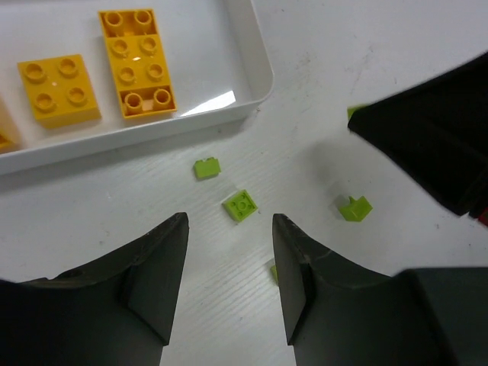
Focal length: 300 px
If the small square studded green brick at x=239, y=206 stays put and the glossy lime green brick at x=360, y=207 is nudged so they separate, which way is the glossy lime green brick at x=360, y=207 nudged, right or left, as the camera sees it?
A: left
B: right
B
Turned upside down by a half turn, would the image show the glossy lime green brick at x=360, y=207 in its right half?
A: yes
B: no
B
